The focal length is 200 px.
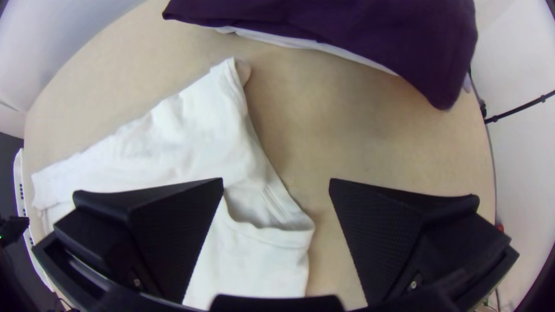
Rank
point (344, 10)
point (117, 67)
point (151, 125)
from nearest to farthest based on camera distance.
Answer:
point (344, 10) < point (151, 125) < point (117, 67)

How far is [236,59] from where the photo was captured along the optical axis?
20.4 centimetres

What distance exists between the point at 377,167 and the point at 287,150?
9.2 centimetres

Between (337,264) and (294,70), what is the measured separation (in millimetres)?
205

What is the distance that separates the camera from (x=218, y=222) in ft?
0.558

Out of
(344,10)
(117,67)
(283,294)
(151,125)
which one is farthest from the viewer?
(117,67)

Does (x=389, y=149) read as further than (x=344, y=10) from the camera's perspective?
Yes

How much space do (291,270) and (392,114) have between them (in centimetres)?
19.0

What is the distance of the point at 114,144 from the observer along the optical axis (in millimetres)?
193

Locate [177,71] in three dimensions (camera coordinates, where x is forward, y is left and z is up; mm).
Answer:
(207, 120, 72)

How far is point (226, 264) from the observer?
0.532 feet

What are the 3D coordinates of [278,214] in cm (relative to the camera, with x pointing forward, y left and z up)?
(17.2, -0.1, -7.5)

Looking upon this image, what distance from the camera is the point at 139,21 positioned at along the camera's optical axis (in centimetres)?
23.6

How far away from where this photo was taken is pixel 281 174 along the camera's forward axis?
0.180m

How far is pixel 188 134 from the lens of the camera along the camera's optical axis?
17.8 cm

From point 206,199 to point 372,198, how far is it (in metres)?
0.074

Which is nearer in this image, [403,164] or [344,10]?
[344,10]

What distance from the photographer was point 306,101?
192mm

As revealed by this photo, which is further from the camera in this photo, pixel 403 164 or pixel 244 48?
pixel 244 48

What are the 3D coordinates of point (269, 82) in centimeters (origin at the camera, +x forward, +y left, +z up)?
(19.8, 0.9, 5.0)

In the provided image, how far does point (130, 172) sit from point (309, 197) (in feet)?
0.671

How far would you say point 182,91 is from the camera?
7.34 inches

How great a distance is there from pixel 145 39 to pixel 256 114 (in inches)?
8.53
